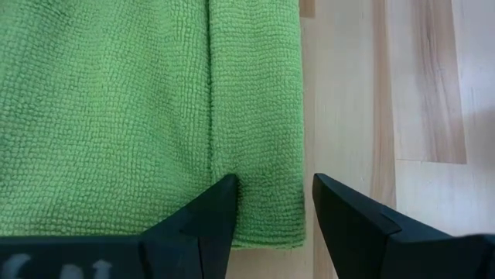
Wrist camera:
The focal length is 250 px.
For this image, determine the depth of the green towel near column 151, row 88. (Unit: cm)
11.2 centimeters from the camera.
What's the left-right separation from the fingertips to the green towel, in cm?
Maybe 5.4 centimeters to the left.
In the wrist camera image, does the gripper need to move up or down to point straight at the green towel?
It has to go up to point at the green towel.
